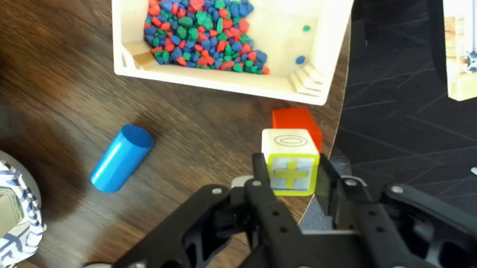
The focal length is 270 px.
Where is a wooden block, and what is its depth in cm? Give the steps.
Location: (288, 148)
Edges: (290, 129), (290, 195)
Size in pixels = 195 − 129 = 66 px
Real size ≈ 4.0 cm
Distance from the camera = focal length × real size / size in pixels = 270 × 4.0 / 66 = 16.4 cm
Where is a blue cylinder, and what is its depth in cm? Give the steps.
Location: (131, 144)
Edges: (100, 190), (142, 129)
Size in pixels = √((142 − 100)² + (190 − 129)²) = 74 px
Real size ≈ 6.6 cm
Distance from the camera = focal length × real size / size in pixels = 270 × 6.6 / 74 = 24.1 cm
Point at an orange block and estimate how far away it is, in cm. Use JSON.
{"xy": [293, 117], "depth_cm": 21.5}
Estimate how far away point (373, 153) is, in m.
1.394
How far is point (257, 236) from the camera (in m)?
0.102
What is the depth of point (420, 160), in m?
1.388
